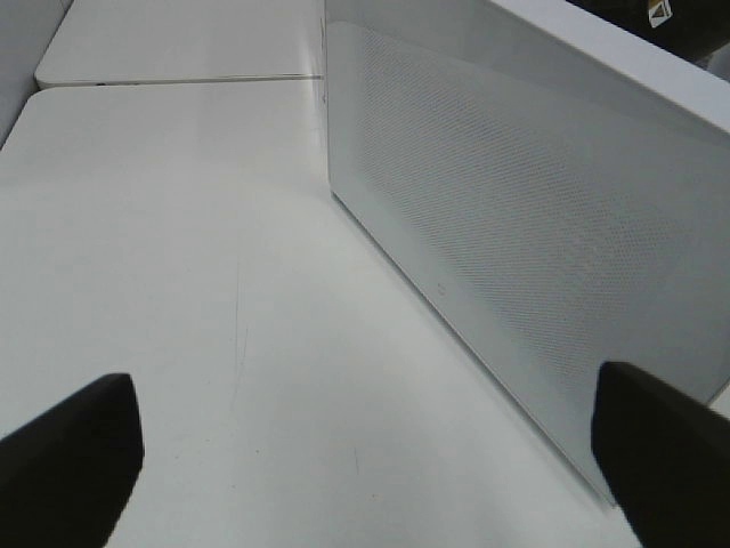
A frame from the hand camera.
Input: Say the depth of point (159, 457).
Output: 370 mm
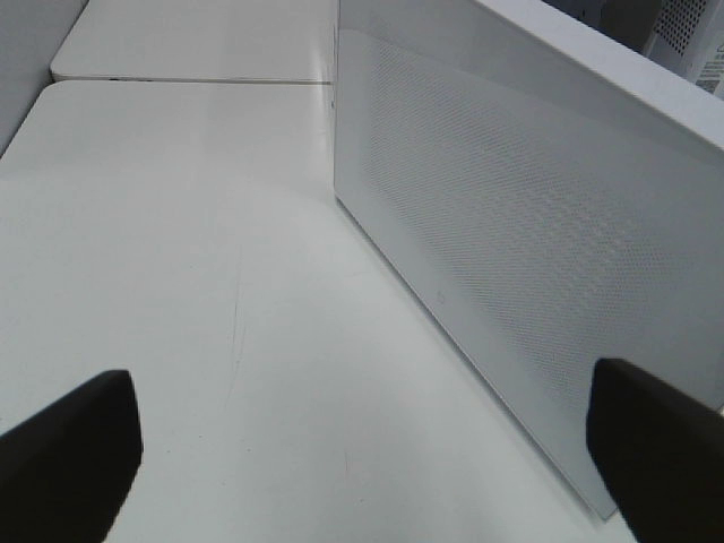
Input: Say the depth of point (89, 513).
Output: 100 mm
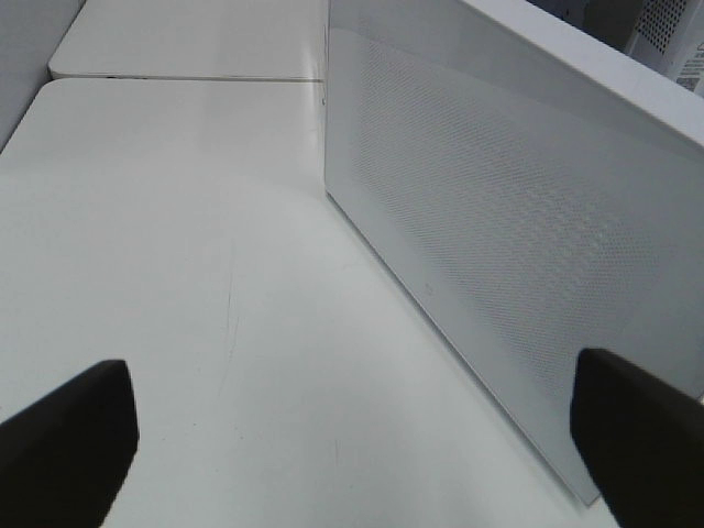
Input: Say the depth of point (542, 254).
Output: 305 mm
